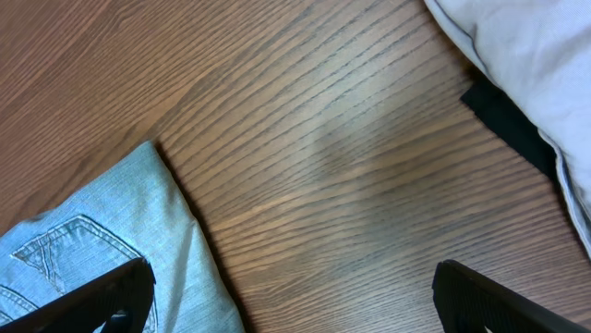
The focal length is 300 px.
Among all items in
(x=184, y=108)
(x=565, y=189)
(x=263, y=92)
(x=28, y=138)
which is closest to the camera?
(x=565, y=189)

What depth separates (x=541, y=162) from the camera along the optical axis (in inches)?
7.59

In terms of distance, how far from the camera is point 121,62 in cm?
27.4

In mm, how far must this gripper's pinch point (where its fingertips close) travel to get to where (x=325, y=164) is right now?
153

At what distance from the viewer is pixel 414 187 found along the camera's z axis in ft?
0.740

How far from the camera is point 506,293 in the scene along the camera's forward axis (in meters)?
0.069

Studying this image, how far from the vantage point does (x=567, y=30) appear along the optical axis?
148 mm

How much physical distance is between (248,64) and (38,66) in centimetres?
23.0

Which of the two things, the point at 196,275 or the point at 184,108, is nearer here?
the point at 184,108

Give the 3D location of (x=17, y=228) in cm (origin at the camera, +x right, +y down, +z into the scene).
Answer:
(-32.3, 7.4, 34.8)

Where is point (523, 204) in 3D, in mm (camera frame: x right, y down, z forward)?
(161, 28, 208)

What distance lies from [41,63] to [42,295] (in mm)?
272

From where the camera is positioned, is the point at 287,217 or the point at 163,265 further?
the point at 163,265

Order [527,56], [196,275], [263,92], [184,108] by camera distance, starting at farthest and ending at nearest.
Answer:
[196,275]
[184,108]
[263,92]
[527,56]

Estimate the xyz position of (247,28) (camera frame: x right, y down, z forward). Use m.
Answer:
(-0.036, -0.109, 0.237)

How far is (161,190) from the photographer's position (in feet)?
0.921

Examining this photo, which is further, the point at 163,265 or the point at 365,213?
the point at 163,265

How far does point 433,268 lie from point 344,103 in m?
0.146

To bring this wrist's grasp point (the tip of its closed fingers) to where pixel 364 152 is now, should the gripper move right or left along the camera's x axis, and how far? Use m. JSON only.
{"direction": "right", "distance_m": 0.055}

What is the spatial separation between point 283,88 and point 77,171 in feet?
0.794

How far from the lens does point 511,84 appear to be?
16.1 centimetres

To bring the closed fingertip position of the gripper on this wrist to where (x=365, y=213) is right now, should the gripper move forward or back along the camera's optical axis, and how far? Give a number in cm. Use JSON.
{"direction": "forward", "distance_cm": 14.5}

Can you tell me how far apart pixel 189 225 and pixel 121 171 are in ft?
0.270

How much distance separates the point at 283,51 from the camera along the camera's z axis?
0.233m

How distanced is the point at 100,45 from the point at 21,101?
123 mm

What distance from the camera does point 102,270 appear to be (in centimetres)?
32.1

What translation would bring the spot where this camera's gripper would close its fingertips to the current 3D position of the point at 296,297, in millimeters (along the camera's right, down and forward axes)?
(4, 85, 176)
